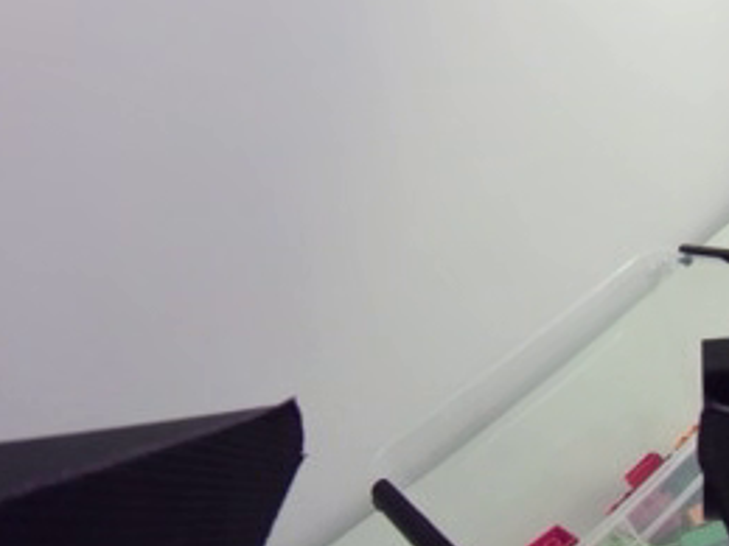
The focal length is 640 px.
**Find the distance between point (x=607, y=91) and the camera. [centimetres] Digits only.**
72.3

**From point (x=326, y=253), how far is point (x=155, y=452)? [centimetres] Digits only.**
55.7

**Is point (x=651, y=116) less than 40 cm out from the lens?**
No

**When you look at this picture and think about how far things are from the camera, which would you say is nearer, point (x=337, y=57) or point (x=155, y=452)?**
point (x=155, y=452)

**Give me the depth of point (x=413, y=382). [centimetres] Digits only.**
67.1

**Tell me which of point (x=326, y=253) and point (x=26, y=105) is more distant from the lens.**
point (x=326, y=253)

